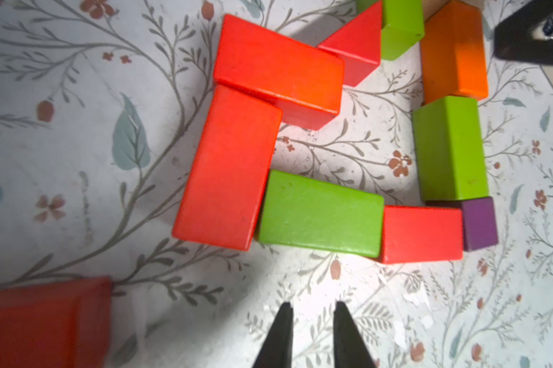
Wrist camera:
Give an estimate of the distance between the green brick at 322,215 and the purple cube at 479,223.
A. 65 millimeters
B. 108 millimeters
B. 108 millimeters
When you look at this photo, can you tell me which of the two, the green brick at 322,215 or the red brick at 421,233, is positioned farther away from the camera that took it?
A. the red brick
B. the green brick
A. the red brick
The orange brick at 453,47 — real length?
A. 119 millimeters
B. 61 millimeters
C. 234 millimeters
B. 61 millimeters
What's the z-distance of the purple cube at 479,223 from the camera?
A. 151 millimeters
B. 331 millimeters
A. 151 millimeters
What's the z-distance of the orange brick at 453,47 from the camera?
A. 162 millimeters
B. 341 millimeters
A. 162 millimeters
